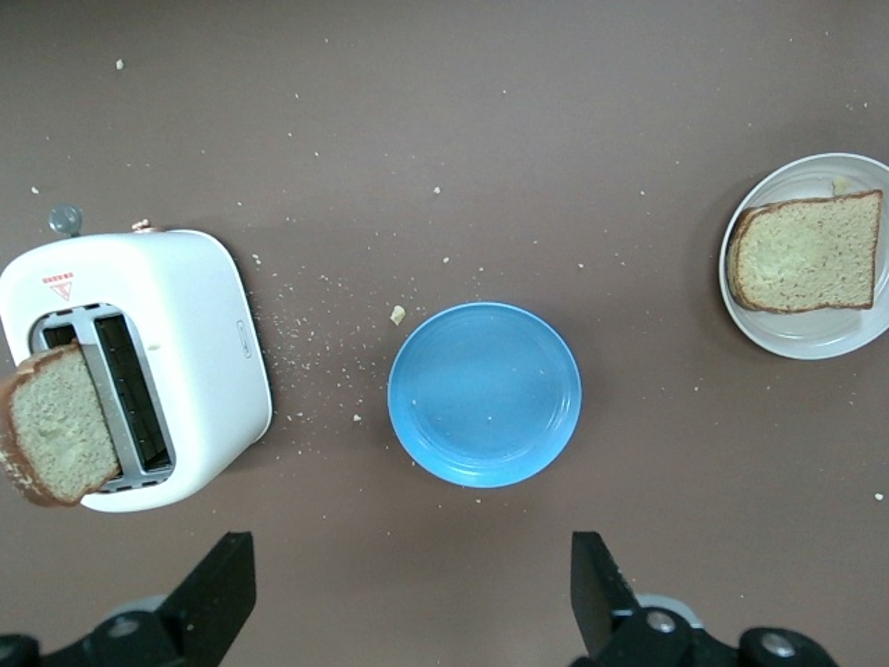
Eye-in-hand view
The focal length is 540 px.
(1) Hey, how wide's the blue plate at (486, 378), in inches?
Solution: Around 7.7 in.
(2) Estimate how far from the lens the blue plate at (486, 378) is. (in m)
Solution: Around 0.563 m.
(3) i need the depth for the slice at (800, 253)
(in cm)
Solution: Around 51.5 cm.
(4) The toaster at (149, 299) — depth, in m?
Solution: Around 0.401 m.
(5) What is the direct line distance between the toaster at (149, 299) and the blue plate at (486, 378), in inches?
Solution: Around 12.5 in.
